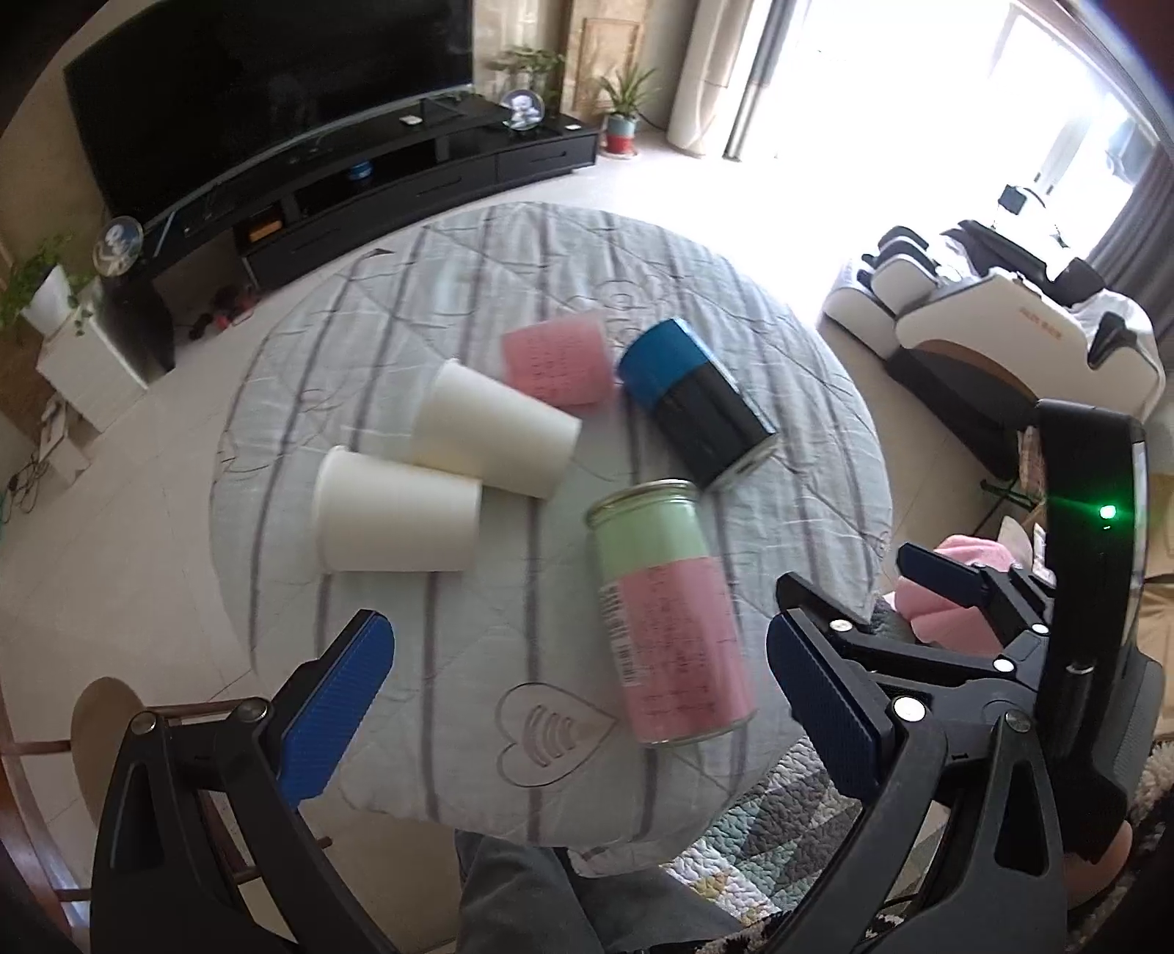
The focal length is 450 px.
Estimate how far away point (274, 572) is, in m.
0.24
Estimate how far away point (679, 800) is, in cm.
21.4
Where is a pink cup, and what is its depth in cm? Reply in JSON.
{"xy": [560, 359], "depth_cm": 27.5}
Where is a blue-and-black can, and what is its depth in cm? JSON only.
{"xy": [719, 432], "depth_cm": 26.1}
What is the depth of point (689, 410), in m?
0.27
